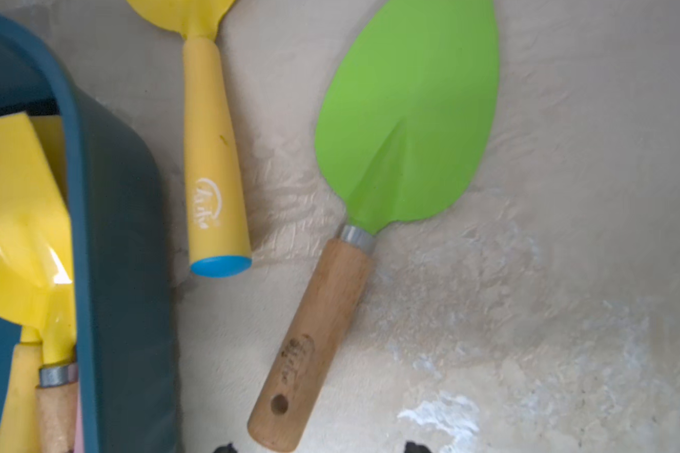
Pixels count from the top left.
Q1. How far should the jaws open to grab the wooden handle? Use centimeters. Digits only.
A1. 2.1

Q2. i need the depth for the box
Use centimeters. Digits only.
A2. 14.0

